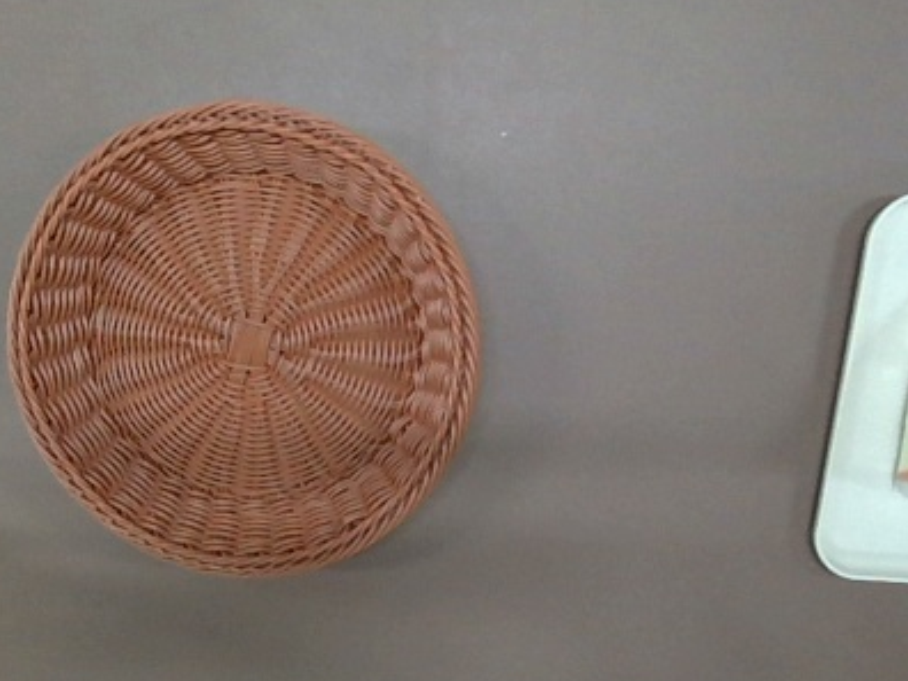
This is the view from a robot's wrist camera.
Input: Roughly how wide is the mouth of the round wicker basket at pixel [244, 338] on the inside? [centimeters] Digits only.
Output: 27.4
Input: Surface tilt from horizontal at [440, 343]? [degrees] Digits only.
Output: 55
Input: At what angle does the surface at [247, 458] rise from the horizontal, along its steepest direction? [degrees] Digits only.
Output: 1
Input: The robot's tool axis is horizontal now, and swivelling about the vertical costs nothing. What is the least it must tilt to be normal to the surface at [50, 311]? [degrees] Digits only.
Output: 33
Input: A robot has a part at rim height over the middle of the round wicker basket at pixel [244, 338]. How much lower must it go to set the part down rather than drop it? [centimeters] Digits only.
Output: 4.3
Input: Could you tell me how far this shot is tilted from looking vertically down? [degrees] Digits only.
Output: 7
